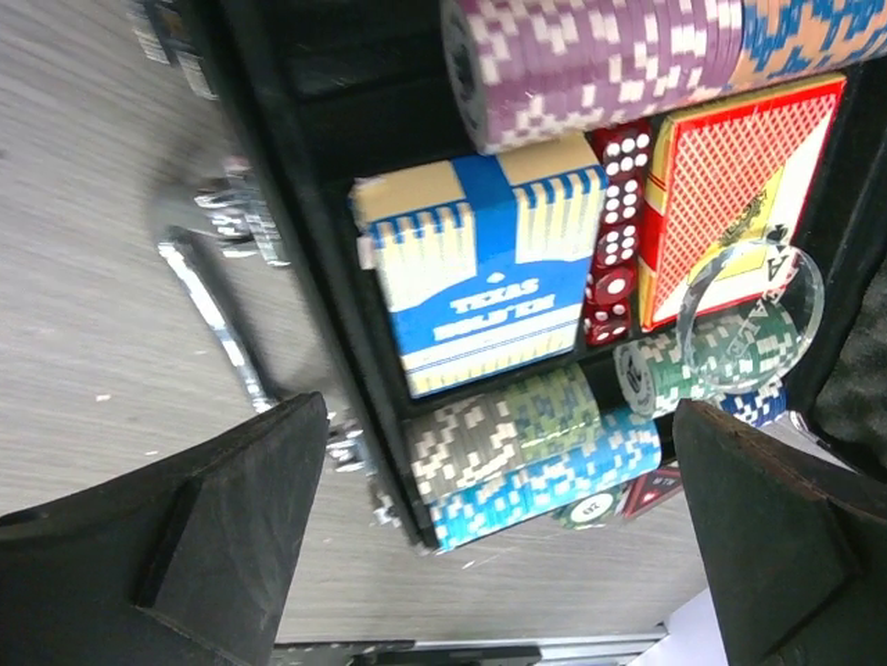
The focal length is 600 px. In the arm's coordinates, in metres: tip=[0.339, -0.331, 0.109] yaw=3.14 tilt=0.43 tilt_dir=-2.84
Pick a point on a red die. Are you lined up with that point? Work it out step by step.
Red die: pixel (609, 283)
Where the gripper would land: (438, 303)
Error right in the image ≈ 0.067 m
Error up in the image ≈ -0.020 m (measured in the arm's xy plane; from this camera angle, the point appears above the landing spot)
Image right, in the arm's axes = (cos(yaw), sin(yaw)) = (cos(3.14), sin(3.14)) = (-1.000, 0.002)
Image up, in the arm's axes = (-sin(yaw), cos(yaw)) = (-0.002, -1.000)
Move = error right × image right + error up × image up = 0.067 × (-1.000, 0.002) + (-0.020) × (-0.002, -1.000) = (-0.067, 0.020) m
Target = tip + move = (0.339, -0.331) + (-0.067, 0.020) = (0.272, -0.311) m
Distance to move = √((-0.067)² + 0.020²) = 0.070 m
Lined up (within 0.02 m)? 0.070 ≥ 0.02, so no
